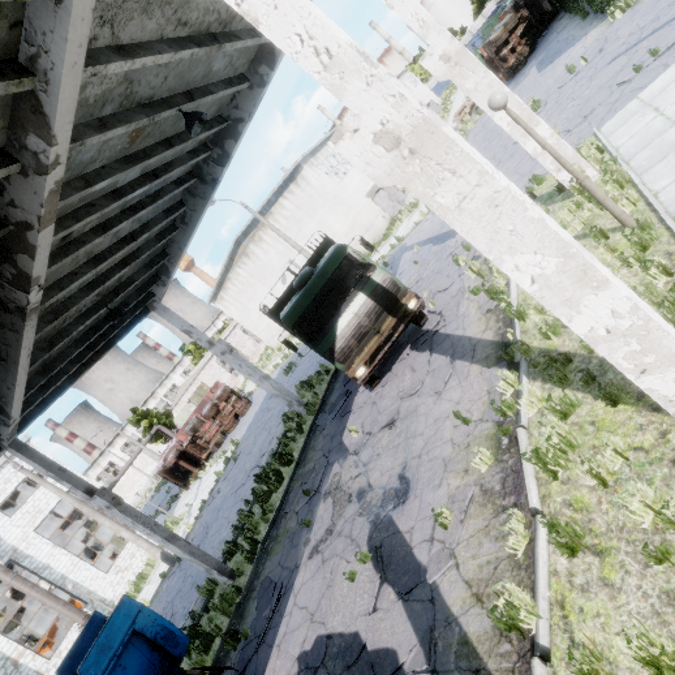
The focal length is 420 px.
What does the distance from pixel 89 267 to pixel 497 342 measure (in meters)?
9.69

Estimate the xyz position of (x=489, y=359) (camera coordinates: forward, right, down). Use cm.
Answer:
(882, 312, 43)

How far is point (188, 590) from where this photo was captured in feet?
52.4

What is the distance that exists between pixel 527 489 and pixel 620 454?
1281 mm

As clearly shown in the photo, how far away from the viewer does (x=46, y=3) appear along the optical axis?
12.7ft

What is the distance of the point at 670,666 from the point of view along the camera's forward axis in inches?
138

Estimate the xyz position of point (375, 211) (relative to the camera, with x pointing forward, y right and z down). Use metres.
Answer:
(31.01, 2.80, -9.43)

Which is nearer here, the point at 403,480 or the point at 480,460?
the point at 480,460

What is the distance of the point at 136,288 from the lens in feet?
47.4

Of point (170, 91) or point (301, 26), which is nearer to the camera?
point (301, 26)

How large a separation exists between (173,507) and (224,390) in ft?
34.2

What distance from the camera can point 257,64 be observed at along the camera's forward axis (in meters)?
10.1

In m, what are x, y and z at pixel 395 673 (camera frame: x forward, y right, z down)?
(5.83, 0.77, 4.53)

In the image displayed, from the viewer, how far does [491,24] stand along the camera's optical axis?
2799cm

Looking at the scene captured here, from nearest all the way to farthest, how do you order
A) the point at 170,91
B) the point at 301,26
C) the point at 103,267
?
1. the point at 301,26
2. the point at 170,91
3. the point at 103,267

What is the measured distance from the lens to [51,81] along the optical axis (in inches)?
171

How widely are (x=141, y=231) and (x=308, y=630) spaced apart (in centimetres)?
1051

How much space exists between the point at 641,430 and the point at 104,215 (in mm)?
10718

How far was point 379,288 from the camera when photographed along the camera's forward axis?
440 inches

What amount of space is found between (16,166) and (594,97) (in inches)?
612

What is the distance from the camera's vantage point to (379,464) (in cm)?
984

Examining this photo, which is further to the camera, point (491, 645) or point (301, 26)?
point (491, 645)

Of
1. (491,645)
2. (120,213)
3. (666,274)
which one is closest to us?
(491,645)
